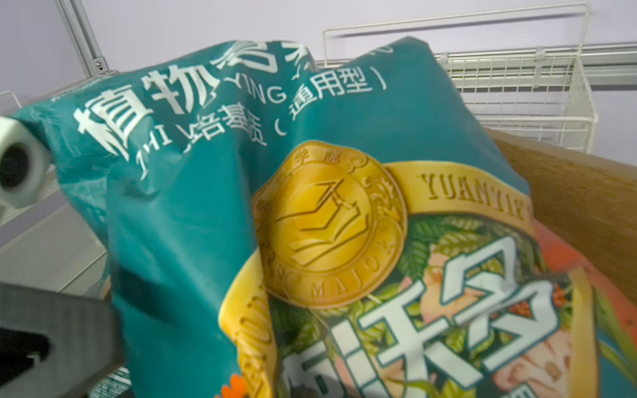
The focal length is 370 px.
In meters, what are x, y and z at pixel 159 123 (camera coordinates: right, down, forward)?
(-0.054, -0.023, 0.117)

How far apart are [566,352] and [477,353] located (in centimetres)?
2.4

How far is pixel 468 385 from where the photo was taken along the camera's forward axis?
9.8 cm

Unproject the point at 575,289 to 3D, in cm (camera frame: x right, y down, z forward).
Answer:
(7.2, 2.4, 11.4)

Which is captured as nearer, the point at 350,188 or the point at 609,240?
the point at 350,188

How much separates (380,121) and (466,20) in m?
0.348

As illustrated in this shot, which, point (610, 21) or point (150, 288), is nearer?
point (150, 288)

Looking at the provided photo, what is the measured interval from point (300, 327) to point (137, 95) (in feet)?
0.305

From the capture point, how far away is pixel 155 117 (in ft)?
0.390

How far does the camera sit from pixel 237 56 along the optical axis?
134 millimetres

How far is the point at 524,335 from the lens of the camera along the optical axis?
0.343ft

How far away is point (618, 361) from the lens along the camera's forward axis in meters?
0.105

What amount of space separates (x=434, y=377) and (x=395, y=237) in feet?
0.117

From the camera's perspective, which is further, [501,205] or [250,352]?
[501,205]

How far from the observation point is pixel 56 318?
8.9cm

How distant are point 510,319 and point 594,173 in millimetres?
147

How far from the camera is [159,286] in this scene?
0.331 ft

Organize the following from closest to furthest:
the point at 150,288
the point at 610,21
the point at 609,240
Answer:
the point at 150,288 → the point at 609,240 → the point at 610,21

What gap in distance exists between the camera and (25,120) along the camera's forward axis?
0.396 feet

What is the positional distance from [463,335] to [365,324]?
0.026 meters

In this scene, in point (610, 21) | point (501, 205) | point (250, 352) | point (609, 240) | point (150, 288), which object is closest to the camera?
point (250, 352)

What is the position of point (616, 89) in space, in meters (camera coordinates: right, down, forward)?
(0.290, -0.101, 0.401)

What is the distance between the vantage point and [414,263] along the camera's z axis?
109mm
